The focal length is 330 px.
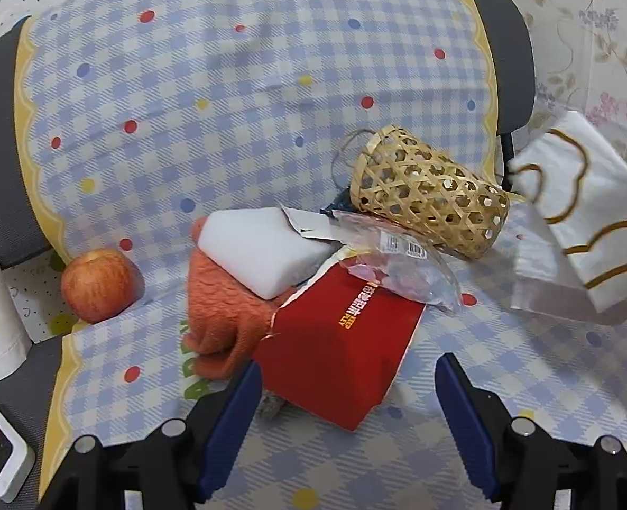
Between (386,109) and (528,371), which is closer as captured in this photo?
(528,371)

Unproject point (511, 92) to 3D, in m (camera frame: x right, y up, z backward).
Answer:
(0.284, 0.251, -0.376)

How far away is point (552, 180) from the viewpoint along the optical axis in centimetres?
16.0

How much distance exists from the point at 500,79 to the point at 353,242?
1.156 ft

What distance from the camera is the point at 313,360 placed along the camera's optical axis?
0.550 ft

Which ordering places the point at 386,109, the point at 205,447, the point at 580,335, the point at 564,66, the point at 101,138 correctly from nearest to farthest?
1. the point at 205,447
2. the point at 580,335
3. the point at 101,138
4. the point at 386,109
5. the point at 564,66

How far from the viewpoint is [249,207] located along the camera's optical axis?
0.340m

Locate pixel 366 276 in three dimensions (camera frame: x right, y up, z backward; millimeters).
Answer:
(37, -15, -227)

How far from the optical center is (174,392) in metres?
0.189

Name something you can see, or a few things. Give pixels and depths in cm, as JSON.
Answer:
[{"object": "orange cloth", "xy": [222, 318], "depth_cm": 18.5}, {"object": "white napkin", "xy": [595, 223], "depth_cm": 13.4}]

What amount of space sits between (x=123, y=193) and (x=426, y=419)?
0.315 metres

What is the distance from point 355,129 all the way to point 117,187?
258mm

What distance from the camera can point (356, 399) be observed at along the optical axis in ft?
0.488

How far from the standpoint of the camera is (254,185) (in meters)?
0.331

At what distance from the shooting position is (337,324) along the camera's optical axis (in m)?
0.190

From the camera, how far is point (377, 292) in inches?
8.52

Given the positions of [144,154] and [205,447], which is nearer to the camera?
[205,447]

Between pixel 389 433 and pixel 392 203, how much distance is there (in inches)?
7.84
